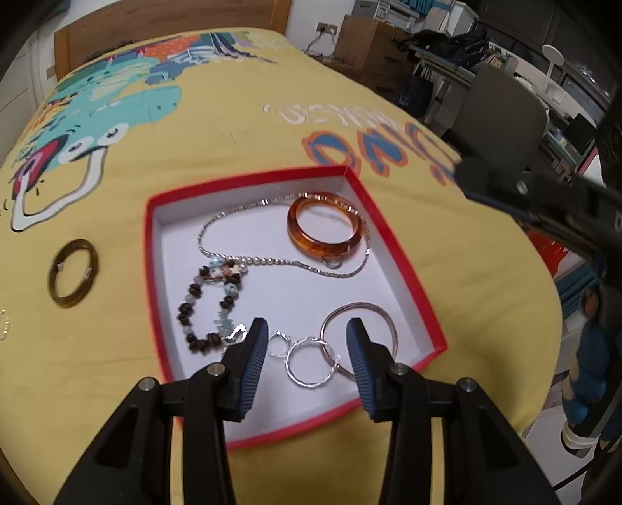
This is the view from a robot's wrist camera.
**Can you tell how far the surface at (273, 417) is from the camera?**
Somewhere near 5.7 in.

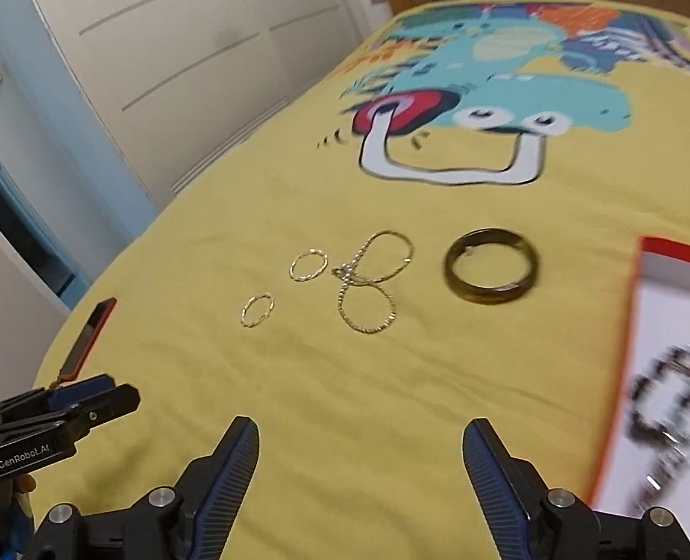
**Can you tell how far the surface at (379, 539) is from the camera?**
Somewhere near 6.9 in.

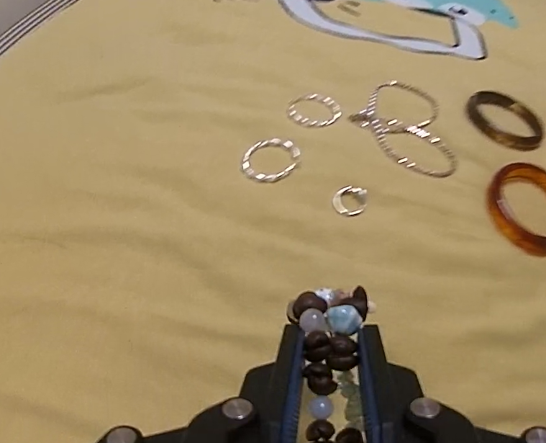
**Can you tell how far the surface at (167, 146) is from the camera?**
Somewhere near 10.8 in.

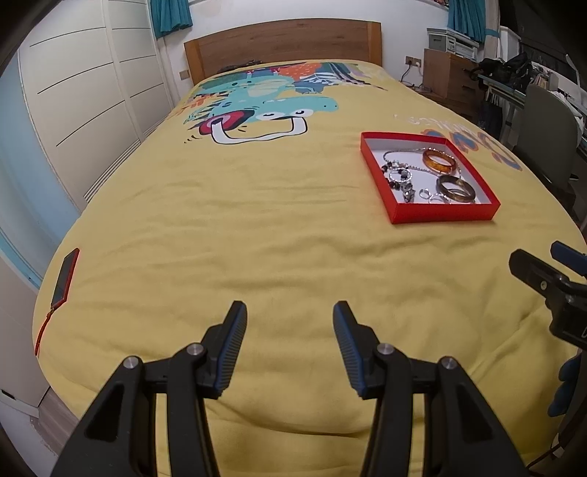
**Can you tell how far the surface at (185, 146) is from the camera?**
Somewhere near 21.1 in.

